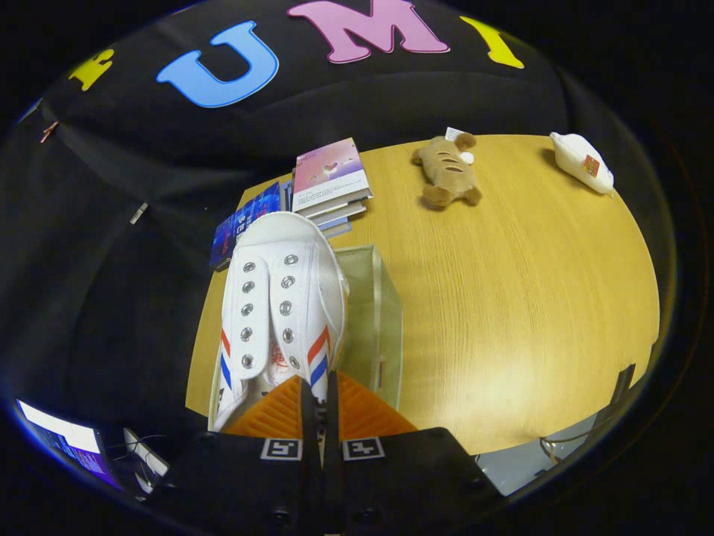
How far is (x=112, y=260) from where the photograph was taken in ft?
1.761

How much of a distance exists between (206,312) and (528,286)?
2.352 ft

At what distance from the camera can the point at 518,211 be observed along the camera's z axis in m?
0.401

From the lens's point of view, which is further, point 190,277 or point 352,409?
point 190,277

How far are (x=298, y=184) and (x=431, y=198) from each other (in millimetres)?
278

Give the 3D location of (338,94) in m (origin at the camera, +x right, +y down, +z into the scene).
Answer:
(-0.026, -0.550, 0.510)

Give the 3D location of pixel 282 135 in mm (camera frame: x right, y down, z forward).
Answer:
(-215, -479, 633)

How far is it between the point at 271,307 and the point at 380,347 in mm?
112

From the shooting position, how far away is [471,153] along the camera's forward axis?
0.478 m

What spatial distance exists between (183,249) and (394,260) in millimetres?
914

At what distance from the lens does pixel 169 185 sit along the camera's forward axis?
2.300 ft

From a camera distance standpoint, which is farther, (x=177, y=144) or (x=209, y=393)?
(x=177, y=144)

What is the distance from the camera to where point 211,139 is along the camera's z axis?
595mm

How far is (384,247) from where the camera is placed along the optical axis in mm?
459

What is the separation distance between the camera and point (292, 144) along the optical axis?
67.0 centimetres

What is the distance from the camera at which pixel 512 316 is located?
0.312m

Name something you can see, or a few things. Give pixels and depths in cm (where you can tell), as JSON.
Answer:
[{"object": "white shoe", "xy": [281, 298], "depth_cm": 13.7}, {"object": "table", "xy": [523, 298], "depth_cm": 31.8}, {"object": "clear storage box", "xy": [380, 313]}, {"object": "plush toy", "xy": [447, 172], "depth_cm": 42.2}, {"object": "white bottle", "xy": [584, 162]}]

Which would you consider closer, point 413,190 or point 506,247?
point 506,247
